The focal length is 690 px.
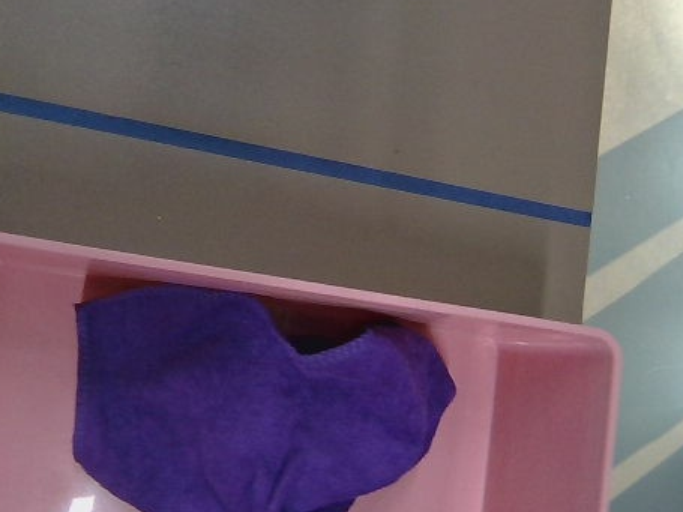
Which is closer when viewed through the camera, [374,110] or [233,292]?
[233,292]

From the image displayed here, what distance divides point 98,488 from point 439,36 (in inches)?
13.09

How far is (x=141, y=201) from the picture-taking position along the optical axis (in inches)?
15.19

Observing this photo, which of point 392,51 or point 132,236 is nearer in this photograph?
point 132,236

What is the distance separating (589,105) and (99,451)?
14.49 inches

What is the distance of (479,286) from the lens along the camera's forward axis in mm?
439

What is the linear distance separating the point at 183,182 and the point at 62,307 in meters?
0.10

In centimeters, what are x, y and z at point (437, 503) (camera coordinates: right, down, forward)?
(5.7, 14.6, 42.1)

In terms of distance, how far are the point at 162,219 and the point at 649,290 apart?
47.33 inches

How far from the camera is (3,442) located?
0.36 metres

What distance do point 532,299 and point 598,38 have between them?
0.18 meters

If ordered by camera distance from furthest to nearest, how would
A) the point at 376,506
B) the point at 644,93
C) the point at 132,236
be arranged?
the point at 644,93, the point at 376,506, the point at 132,236

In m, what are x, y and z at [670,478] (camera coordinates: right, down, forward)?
(0.620, 0.419, 1.354)

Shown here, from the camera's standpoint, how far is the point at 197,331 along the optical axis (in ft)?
1.18

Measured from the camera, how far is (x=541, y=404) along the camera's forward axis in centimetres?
39.6

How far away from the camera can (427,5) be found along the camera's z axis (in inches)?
17.23

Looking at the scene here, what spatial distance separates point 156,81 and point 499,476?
0.30 meters

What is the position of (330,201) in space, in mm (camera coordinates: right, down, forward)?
(-6, -33, 415)

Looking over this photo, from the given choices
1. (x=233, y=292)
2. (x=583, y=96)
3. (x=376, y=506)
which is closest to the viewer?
(x=233, y=292)

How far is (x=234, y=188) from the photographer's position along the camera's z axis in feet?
1.31

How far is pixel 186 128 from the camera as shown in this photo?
15.51 inches

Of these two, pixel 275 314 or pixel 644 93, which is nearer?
pixel 275 314

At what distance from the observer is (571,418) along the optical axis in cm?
37.3
